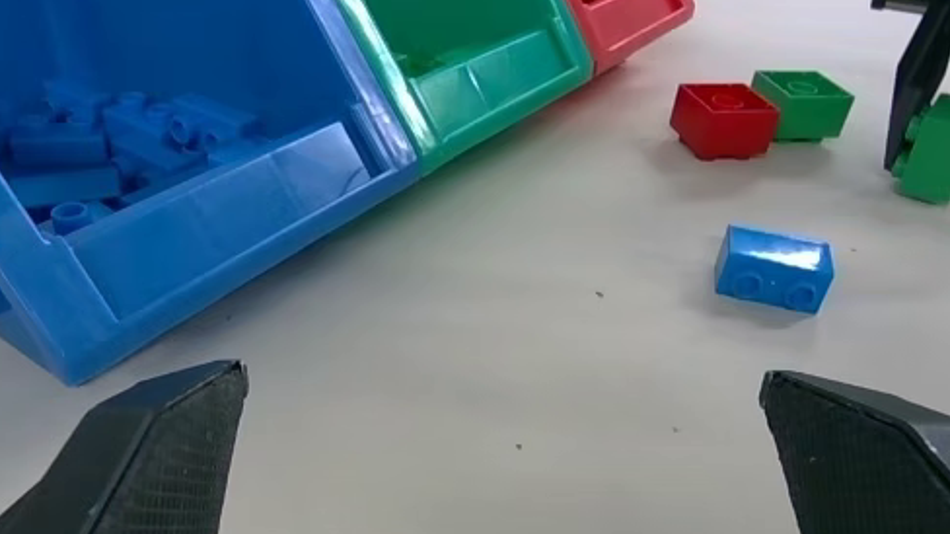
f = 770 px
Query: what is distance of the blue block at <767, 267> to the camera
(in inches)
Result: 9.1 in.
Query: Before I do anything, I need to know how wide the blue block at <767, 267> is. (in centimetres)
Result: 2.2 cm.
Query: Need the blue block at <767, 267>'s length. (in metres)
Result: 0.034 m.
